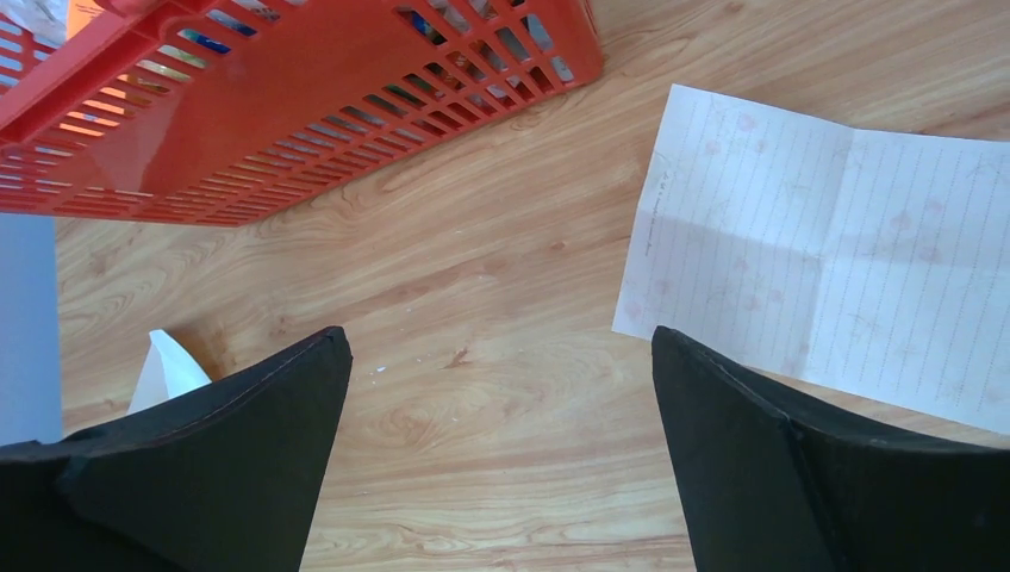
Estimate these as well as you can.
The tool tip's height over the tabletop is 197 mm.
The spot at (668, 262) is 38 mm above the tabletop.
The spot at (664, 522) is 0 mm above the tabletop.
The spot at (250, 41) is 187 mm above the tabletop.
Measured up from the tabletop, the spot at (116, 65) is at 221 mm.
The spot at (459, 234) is 0 mm above the tabletop.
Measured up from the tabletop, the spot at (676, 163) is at 40 mm.
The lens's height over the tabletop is 328 mm.
